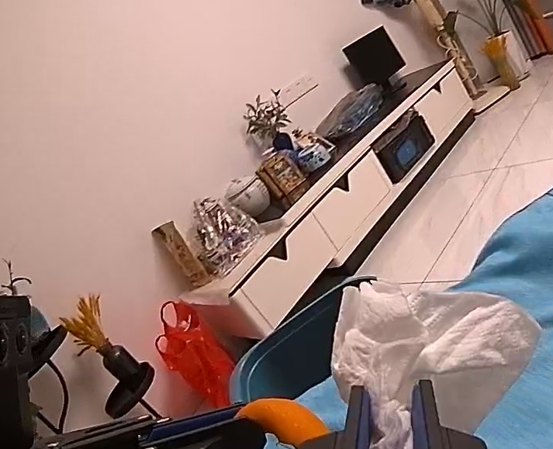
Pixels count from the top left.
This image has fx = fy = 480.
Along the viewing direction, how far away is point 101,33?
It's about 1852 mm away.
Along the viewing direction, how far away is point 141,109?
It's about 1918 mm away.
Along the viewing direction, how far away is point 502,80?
It's about 2888 mm away.
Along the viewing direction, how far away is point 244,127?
It's about 2190 mm away.
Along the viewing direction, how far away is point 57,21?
It's about 1744 mm away.
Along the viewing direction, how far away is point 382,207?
It's about 2124 mm away.
